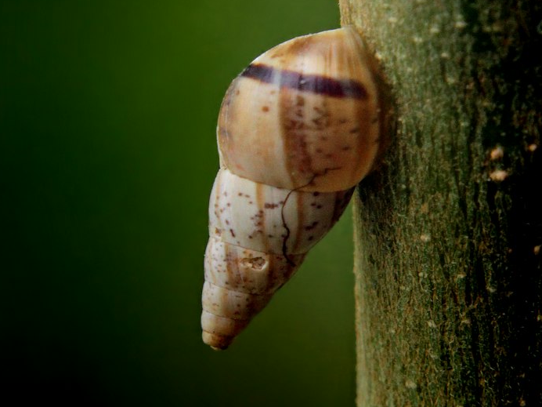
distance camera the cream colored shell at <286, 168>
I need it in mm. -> 68 mm from the camera.
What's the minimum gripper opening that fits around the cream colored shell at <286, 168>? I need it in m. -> Roughly 0.010 m.
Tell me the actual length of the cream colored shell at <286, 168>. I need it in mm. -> around 24 mm
